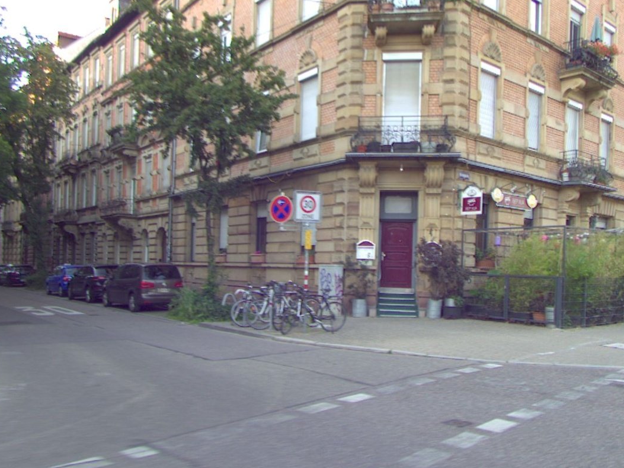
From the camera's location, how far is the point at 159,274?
69.2ft

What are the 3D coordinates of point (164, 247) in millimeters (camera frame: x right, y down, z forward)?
(-7317, 670, 28662)

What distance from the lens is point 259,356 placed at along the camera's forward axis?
32.8ft

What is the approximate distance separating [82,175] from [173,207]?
1519 cm

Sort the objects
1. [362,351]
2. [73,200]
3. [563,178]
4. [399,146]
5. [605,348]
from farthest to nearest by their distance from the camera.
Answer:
1. [73,200]
2. [563,178]
3. [399,146]
4. [605,348]
5. [362,351]

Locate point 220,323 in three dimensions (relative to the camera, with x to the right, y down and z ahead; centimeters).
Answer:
(-240, 225, 1517)

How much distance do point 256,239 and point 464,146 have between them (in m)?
8.22

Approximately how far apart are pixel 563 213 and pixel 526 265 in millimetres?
6491

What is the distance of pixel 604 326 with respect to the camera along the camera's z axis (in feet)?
50.6

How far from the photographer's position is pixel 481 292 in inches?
687

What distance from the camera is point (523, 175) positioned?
1959 cm

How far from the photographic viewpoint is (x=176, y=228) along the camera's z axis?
2671 cm

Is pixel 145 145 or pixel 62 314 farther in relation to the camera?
pixel 145 145

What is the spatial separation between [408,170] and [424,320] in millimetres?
4391

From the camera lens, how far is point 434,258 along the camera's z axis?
53.1 feet

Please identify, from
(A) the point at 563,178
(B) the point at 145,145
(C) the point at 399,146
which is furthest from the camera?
(B) the point at 145,145

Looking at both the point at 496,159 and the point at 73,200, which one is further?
the point at 73,200

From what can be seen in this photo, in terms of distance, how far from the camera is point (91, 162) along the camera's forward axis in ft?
121

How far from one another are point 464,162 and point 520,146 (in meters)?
3.32

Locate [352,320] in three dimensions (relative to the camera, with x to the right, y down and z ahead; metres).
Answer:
(1.06, 2.21, 15.50)

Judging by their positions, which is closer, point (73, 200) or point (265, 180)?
point (265, 180)

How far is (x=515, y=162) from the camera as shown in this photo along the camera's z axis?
19.3 meters

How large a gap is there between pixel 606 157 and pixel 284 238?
13566mm
